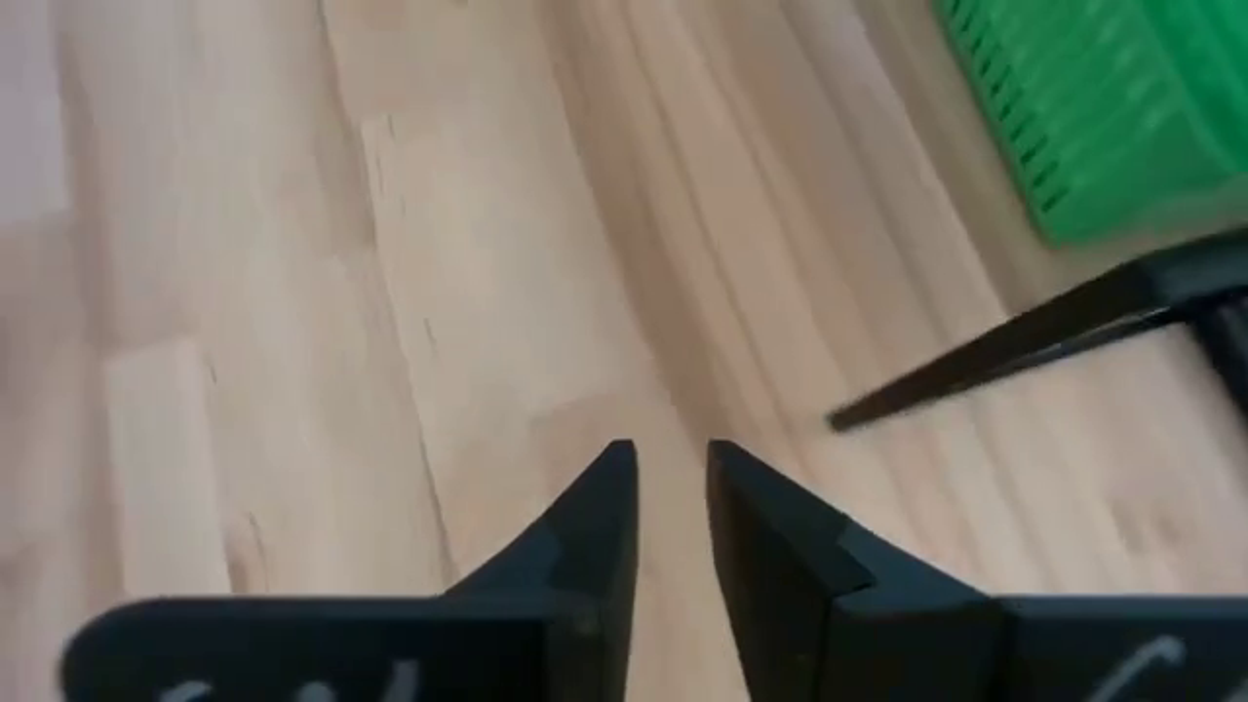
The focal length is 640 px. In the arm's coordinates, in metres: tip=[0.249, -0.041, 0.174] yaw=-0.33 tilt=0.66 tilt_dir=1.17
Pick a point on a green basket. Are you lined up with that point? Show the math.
Green basket: at (1106, 77)
Spot straight below the gripper: (621, 516)
Gap right in the image ~ 0.216 m
Gap up in the image ~ 0.192 m
Image right, in the arm's axes = (cos(yaw), sin(yaw)) = (cos(-0.33), sin(-0.33)) = (0.946, -0.324)
Image up, in the arm's axes = (-sin(yaw), cos(yaw)) = (0.324, 0.946)
Move = gap right * image right + gap up * image up = 0.216 * (0.946, -0.324) + 0.192 * (0.324, 0.946) = (0.267, 0.112) m
Target = tip + move = (0.249, -0.041) + (0.267, 0.112) = (0.516, 0.071) m
Distance to move = sqrt(0.267**2 + 0.112**2) = 0.290 m
Lined up (within 0.02 m)? 0.290 >= 0.02, so no
